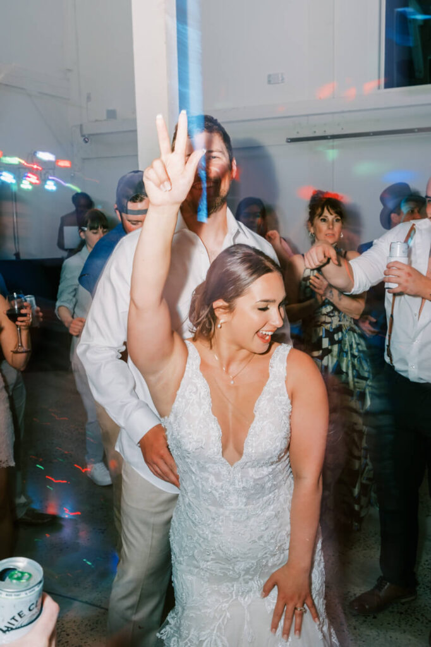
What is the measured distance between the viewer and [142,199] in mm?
1661

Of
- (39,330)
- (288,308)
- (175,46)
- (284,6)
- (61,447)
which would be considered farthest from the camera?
(39,330)

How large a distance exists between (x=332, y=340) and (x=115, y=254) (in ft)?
2.91

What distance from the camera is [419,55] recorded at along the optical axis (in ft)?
12.2

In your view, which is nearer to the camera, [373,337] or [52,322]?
[373,337]

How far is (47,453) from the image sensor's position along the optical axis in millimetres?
2998

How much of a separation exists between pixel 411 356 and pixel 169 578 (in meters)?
0.88

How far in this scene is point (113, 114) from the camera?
18.4ft

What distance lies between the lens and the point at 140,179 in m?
1.56

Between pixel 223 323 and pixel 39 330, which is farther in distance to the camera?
pixel 39 330

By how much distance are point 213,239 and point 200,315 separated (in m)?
0.28

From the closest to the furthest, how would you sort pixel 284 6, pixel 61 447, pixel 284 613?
pixel 284 613 < pixel 61 447 < pixel 284 6

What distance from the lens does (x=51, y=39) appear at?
19.2 ft

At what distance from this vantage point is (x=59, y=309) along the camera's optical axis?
240 centimetres

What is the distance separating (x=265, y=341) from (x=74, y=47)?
6.09 m

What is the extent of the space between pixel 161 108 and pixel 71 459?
86.2 inches

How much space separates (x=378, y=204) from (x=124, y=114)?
3.08m

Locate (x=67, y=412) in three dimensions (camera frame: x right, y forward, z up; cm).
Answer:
(-109, 377, -66)

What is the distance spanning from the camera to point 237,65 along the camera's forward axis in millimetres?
4383

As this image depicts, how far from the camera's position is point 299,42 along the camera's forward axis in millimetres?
4160

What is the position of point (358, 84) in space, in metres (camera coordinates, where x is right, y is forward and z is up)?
(1.09, 3.90, 1.83)

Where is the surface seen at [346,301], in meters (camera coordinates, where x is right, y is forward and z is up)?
(0.45, 1.78, 0.08)

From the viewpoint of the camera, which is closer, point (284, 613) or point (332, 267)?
point (284, 613)
